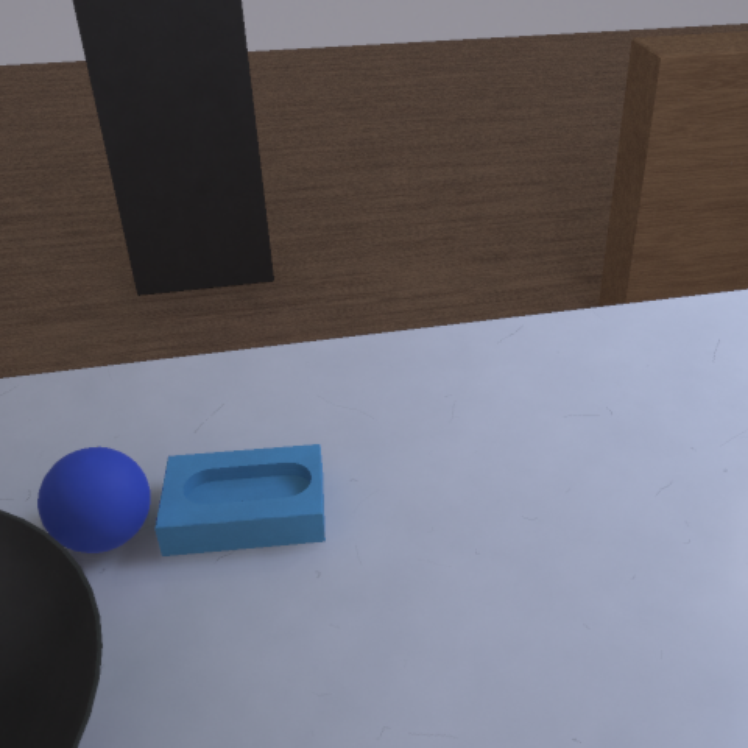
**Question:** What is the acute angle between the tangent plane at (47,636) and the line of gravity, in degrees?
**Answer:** 41

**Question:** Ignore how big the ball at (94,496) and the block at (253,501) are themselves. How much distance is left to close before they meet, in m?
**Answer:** 0.005

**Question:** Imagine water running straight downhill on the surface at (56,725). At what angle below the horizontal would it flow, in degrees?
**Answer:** 48

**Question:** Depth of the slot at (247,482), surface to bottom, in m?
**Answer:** 0.010

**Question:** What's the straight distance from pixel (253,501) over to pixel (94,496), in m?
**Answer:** 0.082

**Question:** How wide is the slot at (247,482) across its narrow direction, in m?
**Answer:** 0.030

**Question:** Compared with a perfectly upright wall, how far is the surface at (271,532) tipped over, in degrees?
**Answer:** 0

